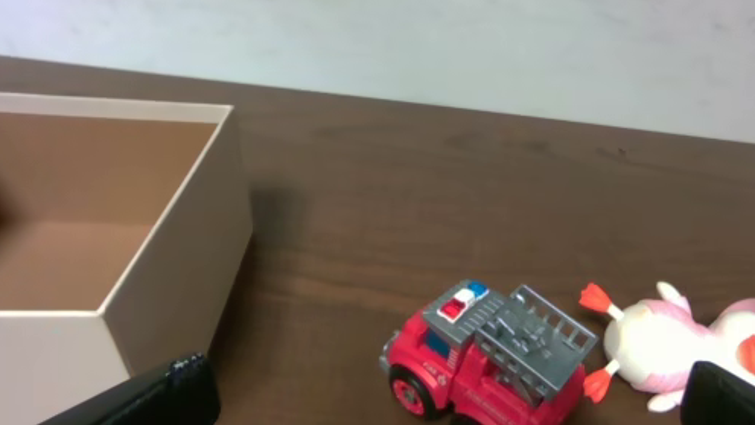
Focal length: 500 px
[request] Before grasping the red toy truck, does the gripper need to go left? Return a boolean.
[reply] false
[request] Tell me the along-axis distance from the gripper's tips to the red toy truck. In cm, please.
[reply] approx. 10.6 centimeters
